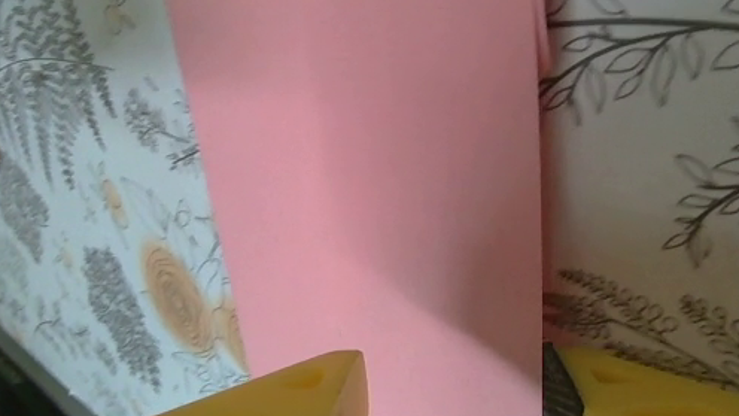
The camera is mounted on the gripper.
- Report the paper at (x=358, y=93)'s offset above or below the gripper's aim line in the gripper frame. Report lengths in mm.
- Move the gripper 36 mm up.
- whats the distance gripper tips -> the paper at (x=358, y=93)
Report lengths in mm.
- Estimated at 51 mm.
